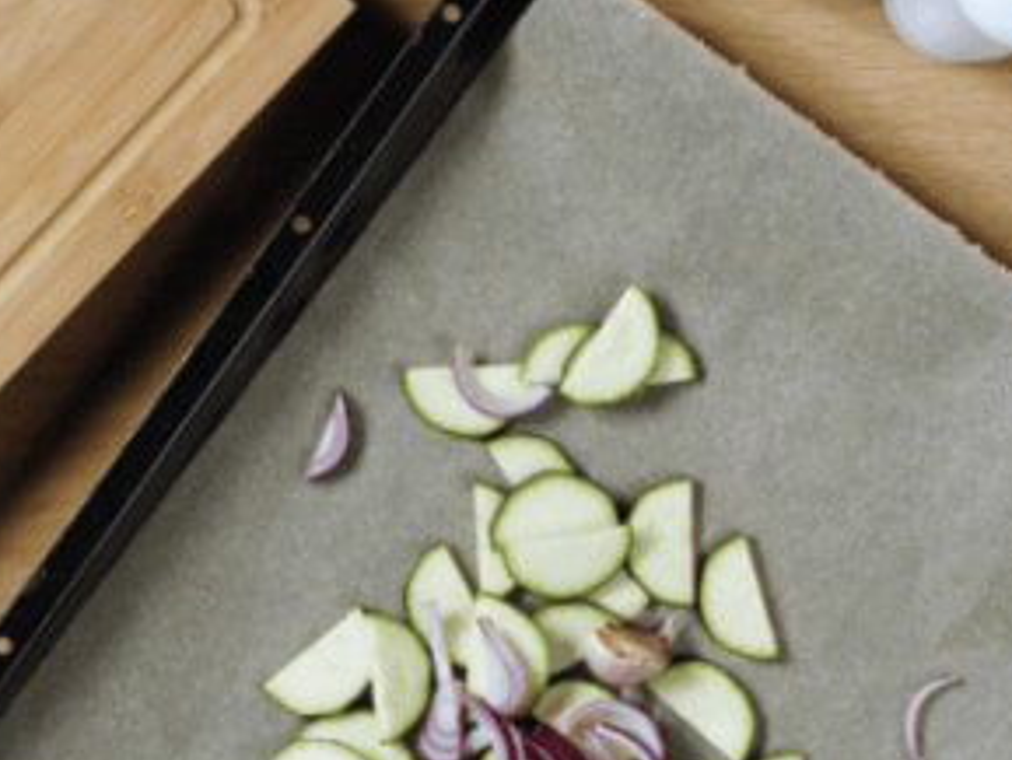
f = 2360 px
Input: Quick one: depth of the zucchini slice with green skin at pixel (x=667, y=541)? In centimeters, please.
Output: Roughly 77.7 cm.
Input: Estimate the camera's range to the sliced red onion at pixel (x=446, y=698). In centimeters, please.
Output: Roughly 78.2 cm.
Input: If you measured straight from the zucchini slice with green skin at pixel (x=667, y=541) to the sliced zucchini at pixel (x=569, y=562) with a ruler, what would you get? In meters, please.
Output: Roughly 0.033 m.
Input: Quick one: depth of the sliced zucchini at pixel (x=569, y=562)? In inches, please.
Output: Roughly 30.5 in.
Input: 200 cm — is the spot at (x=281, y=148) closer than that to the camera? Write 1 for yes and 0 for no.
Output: 1
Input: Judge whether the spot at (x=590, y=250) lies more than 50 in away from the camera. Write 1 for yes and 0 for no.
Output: 0
